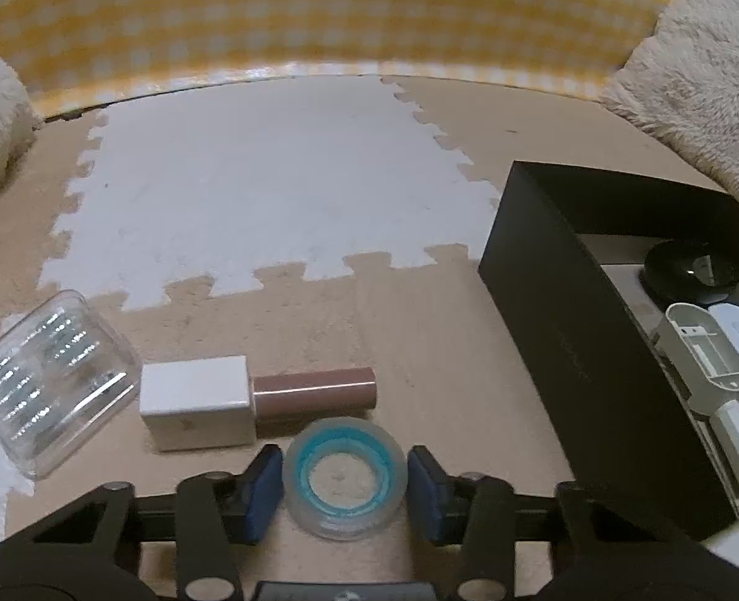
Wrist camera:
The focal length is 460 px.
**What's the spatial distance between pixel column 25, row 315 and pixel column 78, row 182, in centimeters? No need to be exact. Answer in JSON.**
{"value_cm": 13}

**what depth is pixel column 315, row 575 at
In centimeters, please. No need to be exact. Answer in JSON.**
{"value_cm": 14}

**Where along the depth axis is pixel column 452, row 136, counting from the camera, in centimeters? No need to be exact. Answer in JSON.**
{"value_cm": 37}

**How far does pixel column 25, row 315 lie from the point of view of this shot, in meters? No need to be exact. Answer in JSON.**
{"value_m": 0.20}

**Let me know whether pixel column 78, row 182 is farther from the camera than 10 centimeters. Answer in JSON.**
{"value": true}

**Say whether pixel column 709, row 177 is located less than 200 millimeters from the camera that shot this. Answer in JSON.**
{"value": false}

